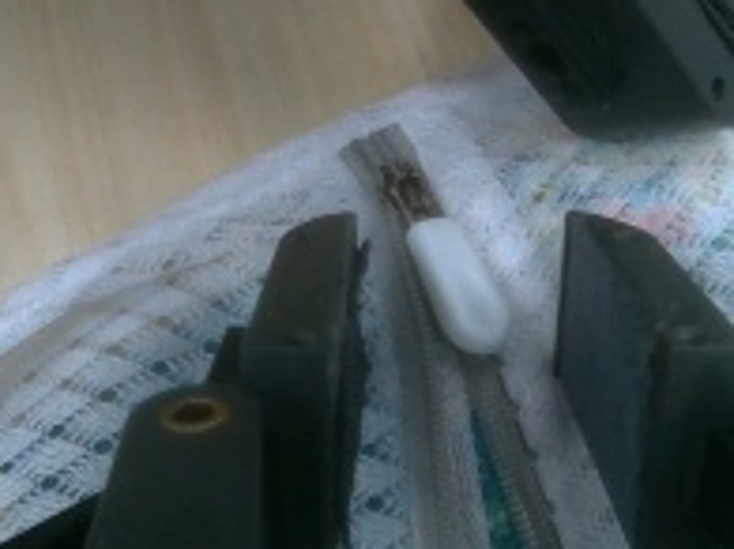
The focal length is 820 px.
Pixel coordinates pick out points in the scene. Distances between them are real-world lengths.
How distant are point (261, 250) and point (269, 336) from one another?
0.046 meters

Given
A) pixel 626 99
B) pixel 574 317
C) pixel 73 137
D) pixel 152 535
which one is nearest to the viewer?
pixel 152 535

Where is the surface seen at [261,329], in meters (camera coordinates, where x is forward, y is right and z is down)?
(0.075, -0.009, 0.005)

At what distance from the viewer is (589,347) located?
0.253 ft

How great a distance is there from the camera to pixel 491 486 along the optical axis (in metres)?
0.106

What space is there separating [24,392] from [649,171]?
91 millimetres

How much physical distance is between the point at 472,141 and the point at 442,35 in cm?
2.2

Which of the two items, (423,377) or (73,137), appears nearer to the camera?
(423,377)

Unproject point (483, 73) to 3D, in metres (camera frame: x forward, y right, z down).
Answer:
(0.125, 0.018, -0.031)

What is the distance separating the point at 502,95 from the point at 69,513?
83 mm

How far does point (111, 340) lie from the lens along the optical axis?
0.370 ft

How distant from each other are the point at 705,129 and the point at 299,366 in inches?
2.48

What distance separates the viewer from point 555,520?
10.4 cm

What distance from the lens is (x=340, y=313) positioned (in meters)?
0.078

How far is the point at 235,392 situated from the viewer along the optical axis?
0.073 meters

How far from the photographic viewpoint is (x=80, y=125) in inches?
5.43

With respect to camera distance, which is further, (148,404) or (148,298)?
(148,298)

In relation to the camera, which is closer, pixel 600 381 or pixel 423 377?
pixel 600 381

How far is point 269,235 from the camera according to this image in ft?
0.389

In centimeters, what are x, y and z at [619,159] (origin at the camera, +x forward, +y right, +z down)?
(11.4, 3.6, -1.6)

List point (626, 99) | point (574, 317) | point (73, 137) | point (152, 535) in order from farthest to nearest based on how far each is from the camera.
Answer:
1. point (73, 137)
2. point (626, 99)
3. point (574, 317)
4. point (152, 535)

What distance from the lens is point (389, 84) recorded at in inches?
5.12
